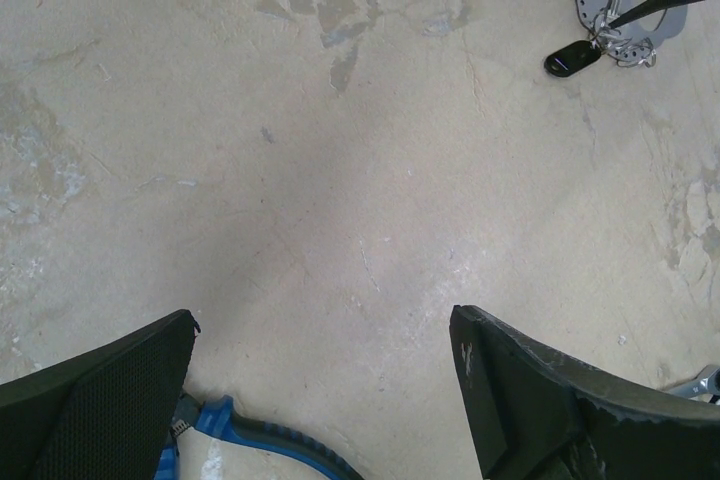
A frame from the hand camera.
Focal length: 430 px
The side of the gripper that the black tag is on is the right.
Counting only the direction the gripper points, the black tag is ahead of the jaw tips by 231 mm.
